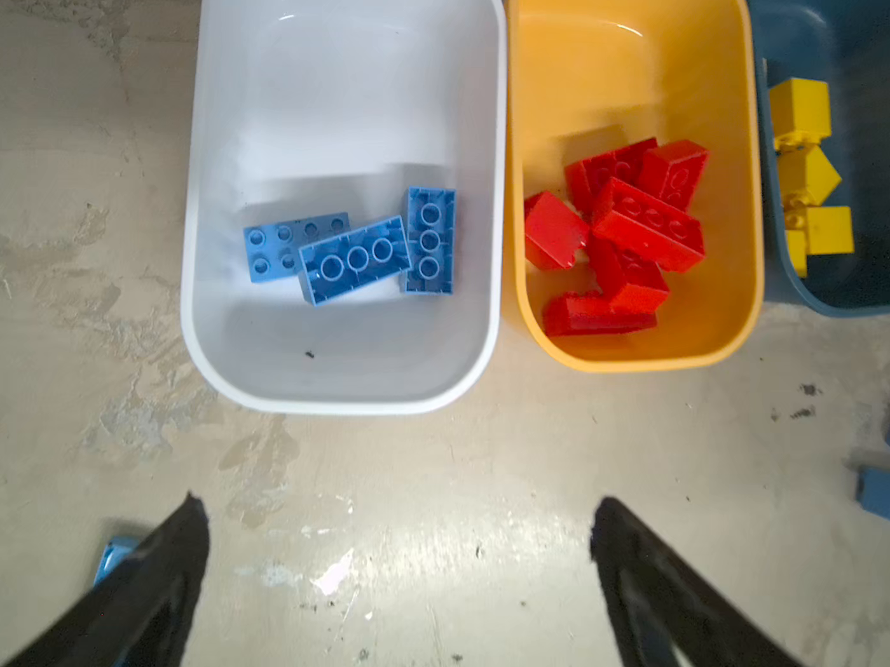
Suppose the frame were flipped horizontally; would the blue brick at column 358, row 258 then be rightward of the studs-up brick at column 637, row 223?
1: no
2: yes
2: yes
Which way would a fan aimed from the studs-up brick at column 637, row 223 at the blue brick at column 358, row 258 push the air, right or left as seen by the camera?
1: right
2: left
2: left
